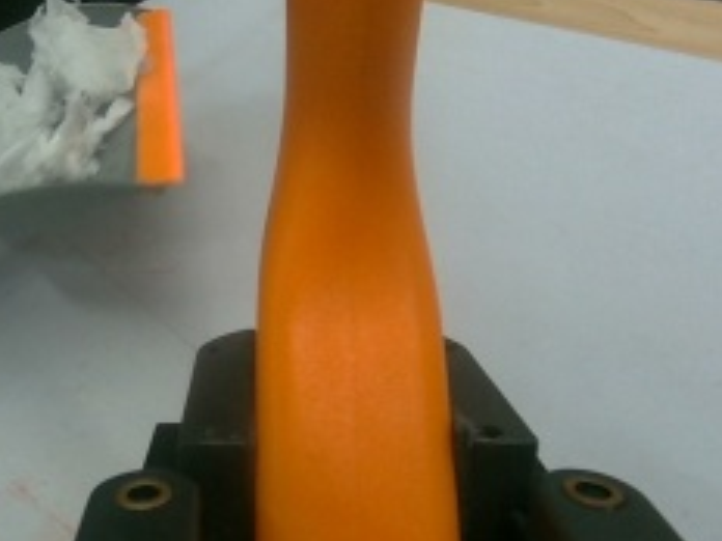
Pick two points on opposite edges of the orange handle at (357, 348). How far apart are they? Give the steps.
True size ≈ 2.2 cm
Endpoints: (260, 352), (441, 345)
Apparent size = √((441 − 260)² + (352 − 345)²) = 181 px
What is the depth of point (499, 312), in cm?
27.3
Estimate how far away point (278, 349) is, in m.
0.083
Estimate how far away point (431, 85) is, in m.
0.392
